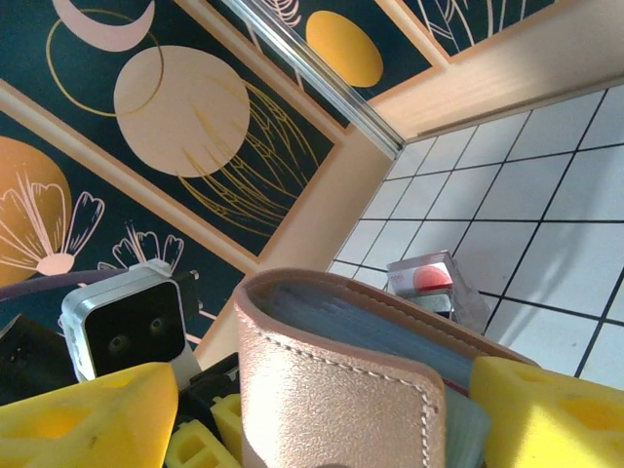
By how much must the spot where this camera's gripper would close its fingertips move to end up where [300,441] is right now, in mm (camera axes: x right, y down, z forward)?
(-5, 13, -5)

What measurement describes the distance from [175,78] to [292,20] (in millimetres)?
255

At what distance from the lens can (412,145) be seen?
804mm

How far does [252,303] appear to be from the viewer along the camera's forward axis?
95 mm

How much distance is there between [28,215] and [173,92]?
0.335 meters

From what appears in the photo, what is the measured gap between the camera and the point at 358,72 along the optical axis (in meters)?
0.781

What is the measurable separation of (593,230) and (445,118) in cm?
43.5

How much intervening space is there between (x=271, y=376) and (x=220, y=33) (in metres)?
0.819

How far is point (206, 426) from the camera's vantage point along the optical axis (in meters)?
0.168

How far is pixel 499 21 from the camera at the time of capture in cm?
51.7

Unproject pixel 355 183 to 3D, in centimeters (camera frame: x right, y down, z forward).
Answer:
(10.0, -12.5, 88.5)

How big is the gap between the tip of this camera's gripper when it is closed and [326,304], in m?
0.023

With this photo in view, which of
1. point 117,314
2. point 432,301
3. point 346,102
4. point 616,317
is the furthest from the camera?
point 346,102

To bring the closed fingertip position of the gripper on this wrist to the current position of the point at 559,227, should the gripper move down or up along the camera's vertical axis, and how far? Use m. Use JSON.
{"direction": "up", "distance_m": 0.045}

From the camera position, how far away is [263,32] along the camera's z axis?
0.781 meters

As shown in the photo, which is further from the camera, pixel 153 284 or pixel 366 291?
pixel 153 284

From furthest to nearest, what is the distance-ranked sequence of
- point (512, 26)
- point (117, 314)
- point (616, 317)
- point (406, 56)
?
point (406, 56) → point (512, 26) → point (616, 317) → point (117, 314)

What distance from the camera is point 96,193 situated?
68.7 cm

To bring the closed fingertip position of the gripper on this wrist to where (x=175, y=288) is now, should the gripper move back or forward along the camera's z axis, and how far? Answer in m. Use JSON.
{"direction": "forward", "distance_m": 0.085}

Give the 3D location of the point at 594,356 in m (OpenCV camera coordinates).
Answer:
(0.228, 0.095, 0.308)

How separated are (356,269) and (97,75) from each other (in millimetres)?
578

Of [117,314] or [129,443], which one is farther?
[117,314]

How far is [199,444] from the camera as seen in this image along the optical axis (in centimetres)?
15.1

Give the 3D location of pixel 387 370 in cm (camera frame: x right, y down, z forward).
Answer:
(1.4, 2.4, 7.0)

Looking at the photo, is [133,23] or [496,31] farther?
[133,23]

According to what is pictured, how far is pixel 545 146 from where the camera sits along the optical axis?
492mm

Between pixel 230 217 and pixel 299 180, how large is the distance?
0.171 m
